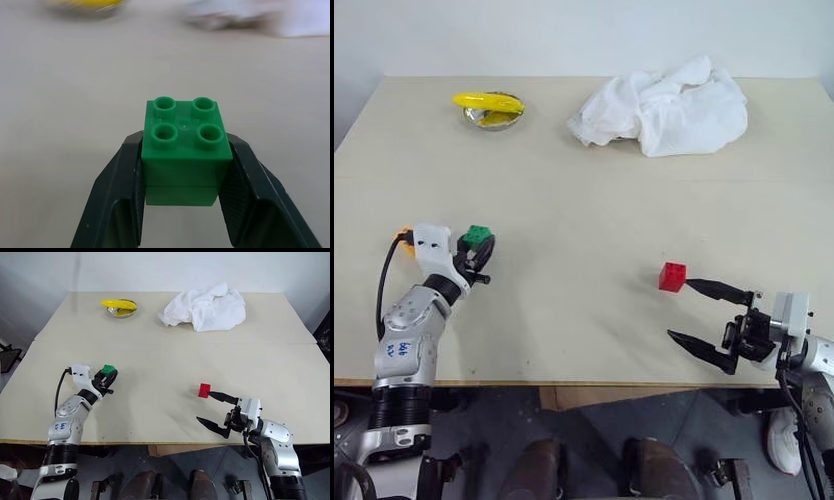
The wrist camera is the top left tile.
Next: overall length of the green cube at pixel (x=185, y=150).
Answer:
0.046 meters
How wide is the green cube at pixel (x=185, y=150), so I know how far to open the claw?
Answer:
0.031 meters
